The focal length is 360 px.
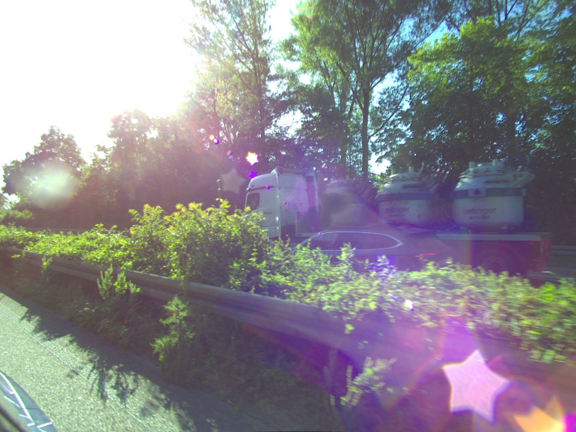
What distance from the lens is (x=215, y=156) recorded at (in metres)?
36.4

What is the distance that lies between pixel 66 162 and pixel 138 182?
27724 millimetres

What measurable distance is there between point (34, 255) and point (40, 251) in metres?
0.76

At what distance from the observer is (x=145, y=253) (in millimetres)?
6978

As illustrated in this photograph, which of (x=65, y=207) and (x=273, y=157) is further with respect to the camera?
(x=65, y=207)

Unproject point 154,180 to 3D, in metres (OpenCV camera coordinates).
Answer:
(-13.54, -3.53, 36.98)

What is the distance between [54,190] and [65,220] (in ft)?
21.2

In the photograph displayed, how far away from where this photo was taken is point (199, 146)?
35268 millimetres

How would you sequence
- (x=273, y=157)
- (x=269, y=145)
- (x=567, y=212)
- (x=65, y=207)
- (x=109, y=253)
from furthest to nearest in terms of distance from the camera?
(x=65, y=207) > (x=273, y=157) > (x=269, y=145) > (x=567, y=212) > (x=109, y=253)

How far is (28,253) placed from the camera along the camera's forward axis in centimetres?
908

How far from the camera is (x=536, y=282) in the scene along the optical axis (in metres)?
2.64

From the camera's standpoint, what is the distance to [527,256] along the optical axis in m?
5.56

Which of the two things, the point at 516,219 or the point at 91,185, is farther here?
the point at 91,185

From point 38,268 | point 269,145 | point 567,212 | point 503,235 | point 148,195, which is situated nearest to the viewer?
point 503,235

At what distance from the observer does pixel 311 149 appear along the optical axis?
30390mm

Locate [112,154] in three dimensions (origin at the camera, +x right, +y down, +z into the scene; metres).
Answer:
(-18.91, -6.48, 39.52)

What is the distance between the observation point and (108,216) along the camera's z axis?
4434cm

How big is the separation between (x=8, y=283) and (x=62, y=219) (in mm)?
54773

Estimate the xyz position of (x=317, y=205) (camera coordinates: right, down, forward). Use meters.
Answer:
(1.14, -0.41, 13.80)

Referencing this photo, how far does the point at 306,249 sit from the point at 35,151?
240ft

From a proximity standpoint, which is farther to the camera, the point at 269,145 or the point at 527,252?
the point at 269,145

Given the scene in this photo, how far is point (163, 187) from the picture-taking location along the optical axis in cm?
3855

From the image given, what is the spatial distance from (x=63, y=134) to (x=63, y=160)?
8.18 m
